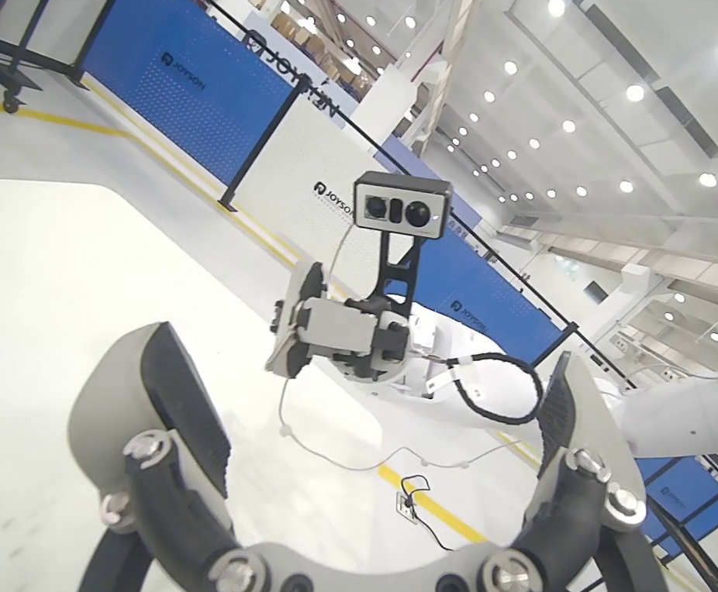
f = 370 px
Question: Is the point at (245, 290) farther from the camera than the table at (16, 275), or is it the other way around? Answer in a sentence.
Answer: Of the point at (245, 290) and the table at (16, 275), the more distant from the viewpoint is the point at (245, 290).

